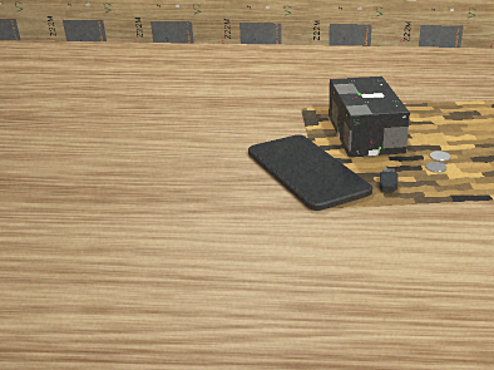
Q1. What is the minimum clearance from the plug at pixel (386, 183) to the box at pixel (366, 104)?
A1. roughly 44 mm

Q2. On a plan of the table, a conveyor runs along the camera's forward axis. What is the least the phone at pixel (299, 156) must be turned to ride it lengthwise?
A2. roughly 24°

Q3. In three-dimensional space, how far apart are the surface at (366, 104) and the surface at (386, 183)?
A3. roughly 113 mm

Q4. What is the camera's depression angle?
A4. roughly 29°

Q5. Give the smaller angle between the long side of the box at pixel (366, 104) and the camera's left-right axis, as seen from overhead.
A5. roughly 85°

